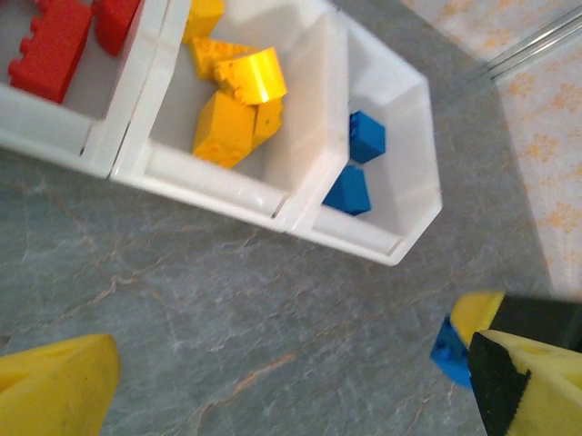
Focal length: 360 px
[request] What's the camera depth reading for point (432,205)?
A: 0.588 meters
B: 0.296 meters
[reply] B
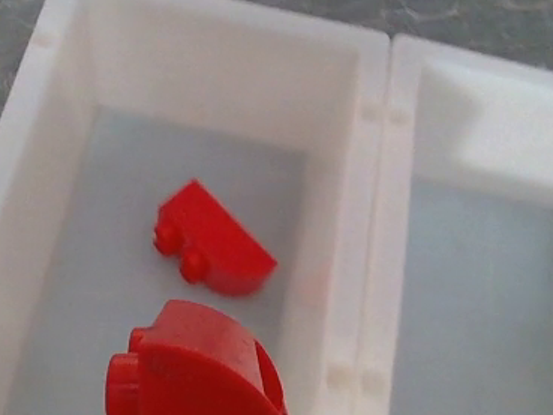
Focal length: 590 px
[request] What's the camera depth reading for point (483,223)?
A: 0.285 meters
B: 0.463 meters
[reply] A
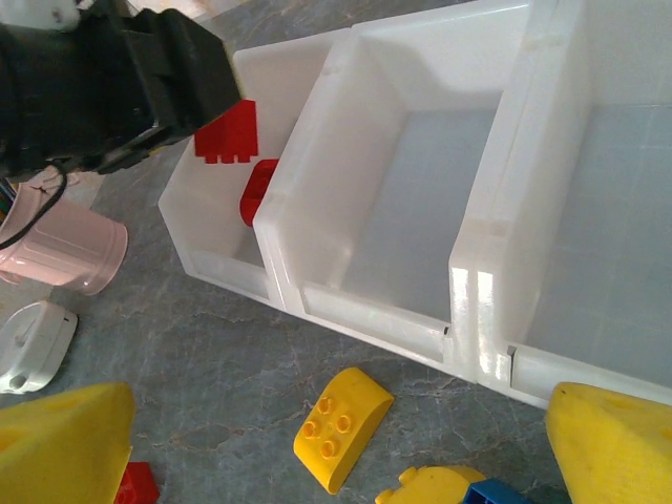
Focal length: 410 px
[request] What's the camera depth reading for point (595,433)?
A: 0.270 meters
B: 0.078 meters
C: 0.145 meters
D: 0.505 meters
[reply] B
